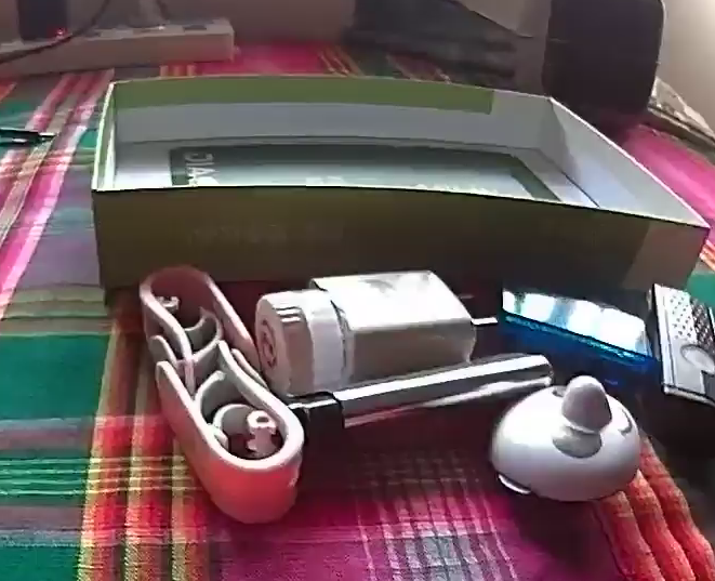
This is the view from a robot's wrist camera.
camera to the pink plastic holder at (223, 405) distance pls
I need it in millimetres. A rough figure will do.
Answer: 160 millimetres
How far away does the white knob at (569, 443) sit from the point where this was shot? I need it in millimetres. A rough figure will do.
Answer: 152 millimetres
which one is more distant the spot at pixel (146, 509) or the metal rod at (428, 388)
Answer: the metal rod at (428, 388)
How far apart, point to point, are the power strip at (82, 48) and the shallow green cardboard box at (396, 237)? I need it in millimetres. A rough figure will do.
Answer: 385 millimetres
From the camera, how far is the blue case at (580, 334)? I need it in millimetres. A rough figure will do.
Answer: 205 millimetres
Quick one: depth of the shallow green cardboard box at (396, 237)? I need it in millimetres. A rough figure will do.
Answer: 228 millimetres
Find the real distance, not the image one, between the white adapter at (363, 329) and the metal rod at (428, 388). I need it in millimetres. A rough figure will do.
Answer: 24 millimetres
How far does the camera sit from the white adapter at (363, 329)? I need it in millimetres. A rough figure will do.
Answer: 181 millimetres
